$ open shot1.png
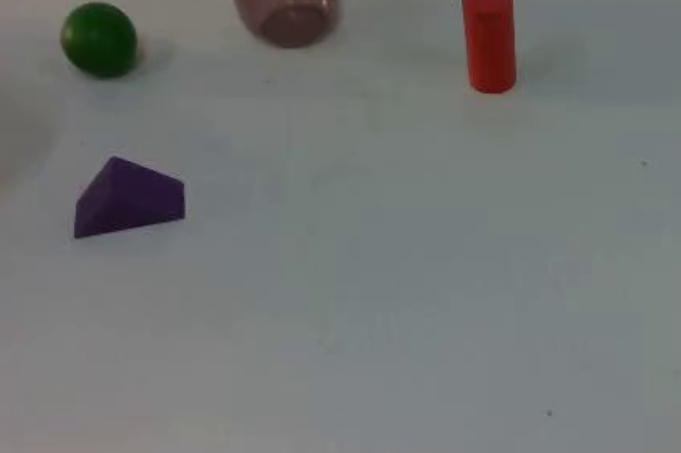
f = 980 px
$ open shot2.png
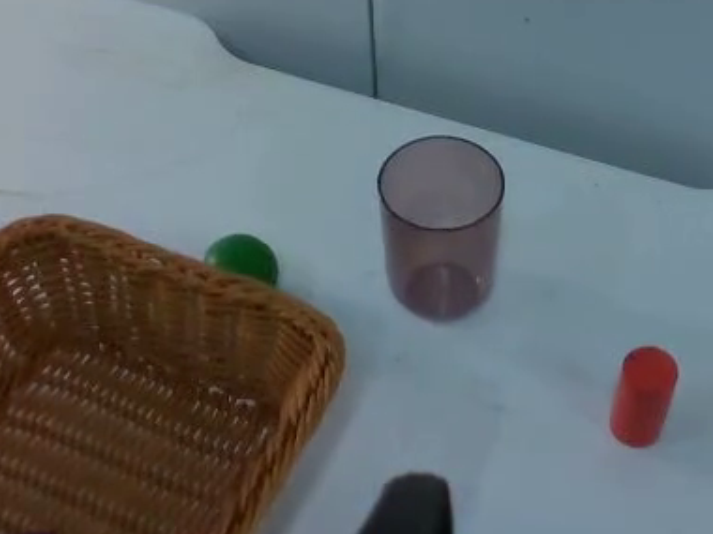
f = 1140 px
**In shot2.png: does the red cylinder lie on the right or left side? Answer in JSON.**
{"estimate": "right"}

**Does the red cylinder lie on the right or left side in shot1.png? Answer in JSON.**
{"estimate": "right"}

